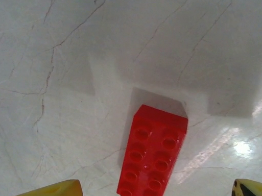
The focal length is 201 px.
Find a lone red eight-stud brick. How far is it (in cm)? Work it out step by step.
Pixel: (153, 154)
Opposite edges: (126, 149), (173, 165)
Span in pixels = sqrt((173 - 126)^2 + (165 - 149)^2) = 50 px
Physical span: about 3.1 cm
Depth = focal length * physical span / span in pixels = 201 * 3.1 / 50 = 12.5 cm
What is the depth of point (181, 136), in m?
0.114
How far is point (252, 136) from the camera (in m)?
0.123
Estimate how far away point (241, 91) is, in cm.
11.4
